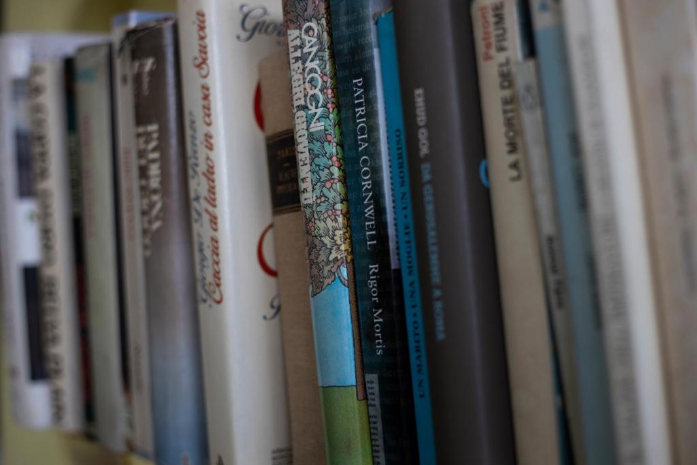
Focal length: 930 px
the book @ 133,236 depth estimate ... 445 millimeters
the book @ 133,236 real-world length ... 213 millimeters
